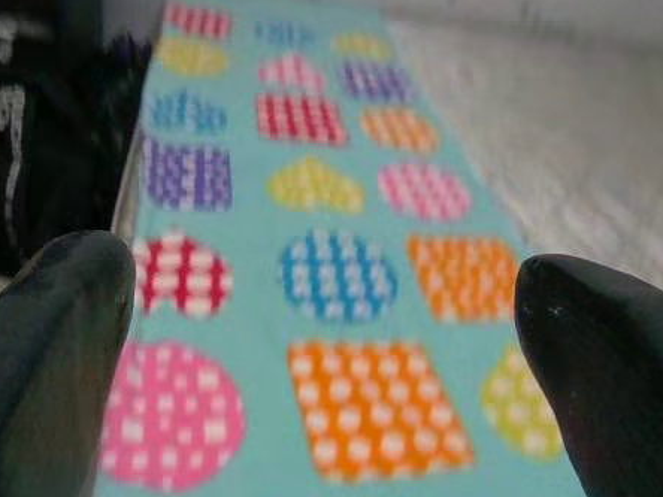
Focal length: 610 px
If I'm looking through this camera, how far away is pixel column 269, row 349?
That's 556 mm.

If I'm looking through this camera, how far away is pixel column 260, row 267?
That's 643 mm.

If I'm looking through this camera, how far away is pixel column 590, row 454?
That's 84 mm.

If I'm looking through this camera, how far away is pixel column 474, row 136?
That's 993 mm.

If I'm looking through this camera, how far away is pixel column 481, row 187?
That's 874 mm.

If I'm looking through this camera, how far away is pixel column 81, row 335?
That's 75 mm.

